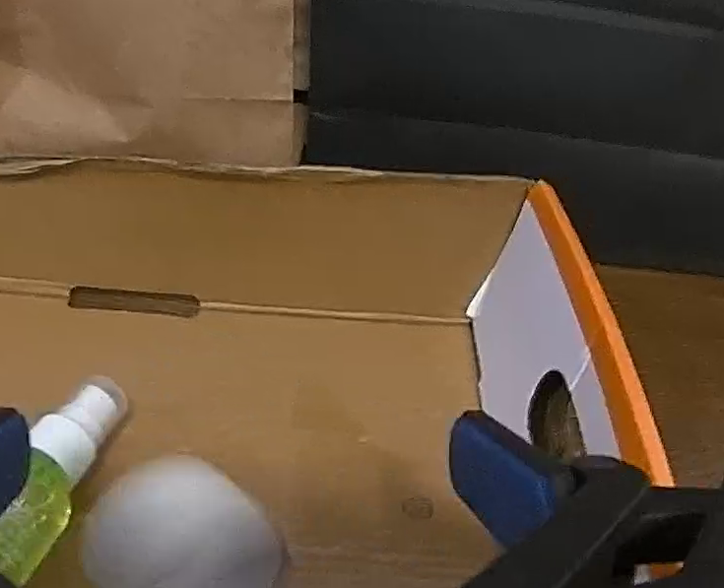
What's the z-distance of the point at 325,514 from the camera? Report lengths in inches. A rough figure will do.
About 9 in from the camera.
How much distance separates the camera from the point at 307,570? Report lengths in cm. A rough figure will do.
21 cm, roughly.
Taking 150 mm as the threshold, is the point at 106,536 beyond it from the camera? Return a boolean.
True
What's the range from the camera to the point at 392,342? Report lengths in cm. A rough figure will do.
It's about 30 cm away.
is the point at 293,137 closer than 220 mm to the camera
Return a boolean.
False
